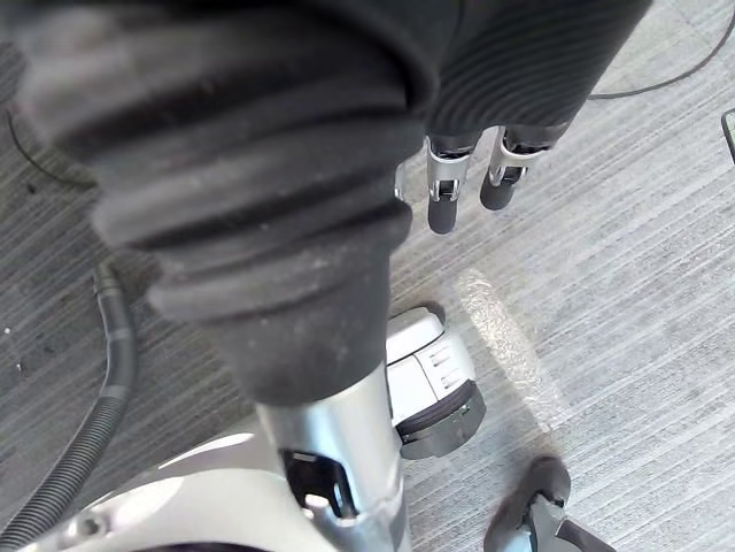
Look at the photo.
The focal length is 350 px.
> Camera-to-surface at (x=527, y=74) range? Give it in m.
0.073 m
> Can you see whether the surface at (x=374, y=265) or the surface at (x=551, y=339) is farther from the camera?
The surface at (x=551, y=339)
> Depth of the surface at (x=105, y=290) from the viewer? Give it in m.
0.726 m
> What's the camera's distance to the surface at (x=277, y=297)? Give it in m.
0.069 m
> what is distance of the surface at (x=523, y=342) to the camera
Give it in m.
0.614 m
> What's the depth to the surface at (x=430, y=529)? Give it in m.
0.629 m
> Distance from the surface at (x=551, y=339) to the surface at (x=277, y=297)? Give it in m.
0.647 m
